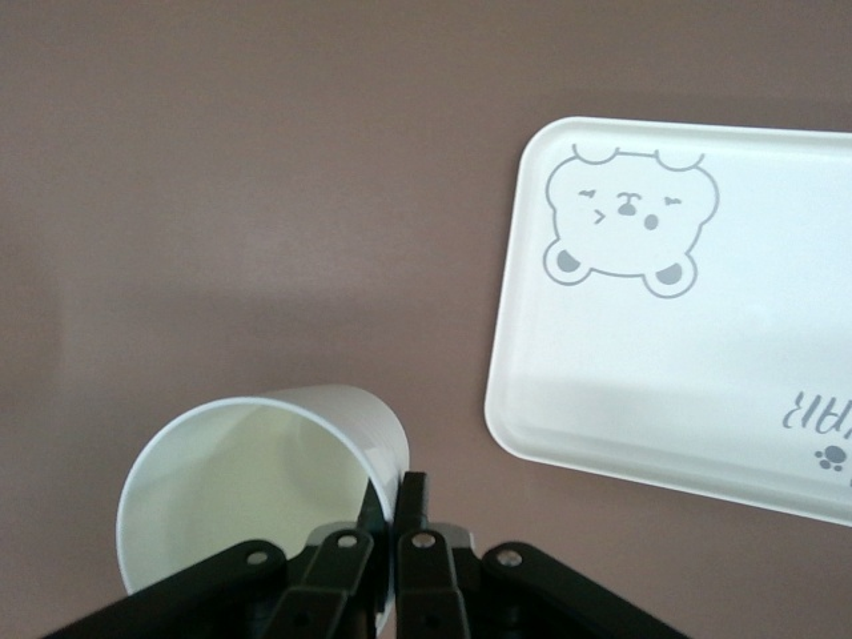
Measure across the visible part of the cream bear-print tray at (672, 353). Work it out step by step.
Actual size ~ 22.2 cm
Edge pixels: (667, 486), (689, 126)
Apparent size = sqrt((689 - 667)**2 + (486 - 126)**2) = 361 px
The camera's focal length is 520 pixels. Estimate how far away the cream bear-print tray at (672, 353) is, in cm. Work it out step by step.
Distance = focal length * actual size / apparent size = 520 * 22.2 / 361 = 32.0 cm
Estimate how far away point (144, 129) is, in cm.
41.2
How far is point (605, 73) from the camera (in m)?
0.326
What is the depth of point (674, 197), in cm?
31.7
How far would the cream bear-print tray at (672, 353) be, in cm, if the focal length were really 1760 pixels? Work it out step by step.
Distance = focal length * actual size / apparent size = 1760 * 22.2 / 361 = 108.2 cm
